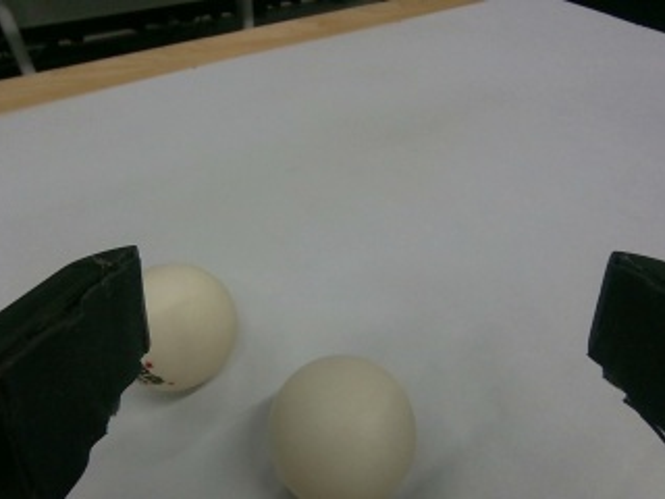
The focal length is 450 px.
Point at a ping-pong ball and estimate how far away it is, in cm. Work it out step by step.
Position in the image: (190, 306)
Edge pixels: (186, 388), (191, 266)
Span in pixels = √((191 − 186)² + (388 − 266)²) = 122 px
Physical span ≈ 3.7 cm
Depth = focal length × physical span ÷ span in pixels = 450 × 3.7 ÷ 122 = 13.6 cm
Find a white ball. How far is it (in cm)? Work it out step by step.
Position in the image: (339, 418)
Edge pixels: (269, 427), (414, 427)
Span in pixels = 414 − 269 = 145 px
Physical span ≈ 3.7 cm
Depth = focal length × physical span ÷ span in pixels = 450 × 3.7 ÷ 145 = 11.5 cm
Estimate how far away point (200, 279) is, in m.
0.14
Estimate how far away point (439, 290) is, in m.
0.19
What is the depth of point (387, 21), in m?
0.46
